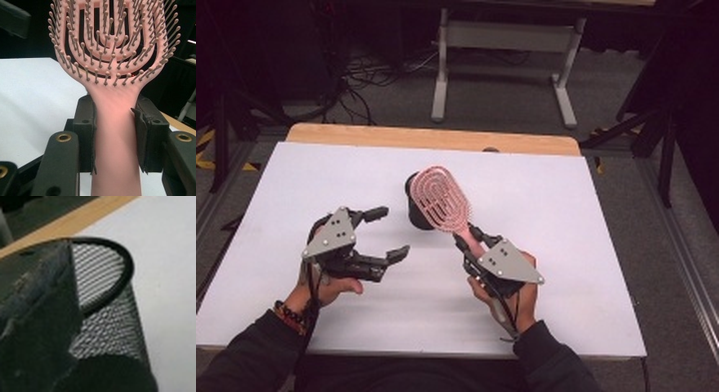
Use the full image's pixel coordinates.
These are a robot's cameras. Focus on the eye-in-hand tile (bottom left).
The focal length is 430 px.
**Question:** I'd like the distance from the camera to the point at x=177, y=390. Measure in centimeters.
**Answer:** about 27.9 cm

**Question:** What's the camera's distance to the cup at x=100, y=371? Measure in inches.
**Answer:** about 9.0 in

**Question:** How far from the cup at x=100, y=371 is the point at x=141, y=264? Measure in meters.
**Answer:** about 0.216 m

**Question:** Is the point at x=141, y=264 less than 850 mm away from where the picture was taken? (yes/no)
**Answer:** yes

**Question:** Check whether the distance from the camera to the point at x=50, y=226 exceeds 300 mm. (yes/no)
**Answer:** yes

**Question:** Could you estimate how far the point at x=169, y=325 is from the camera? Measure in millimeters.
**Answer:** about 337 mm

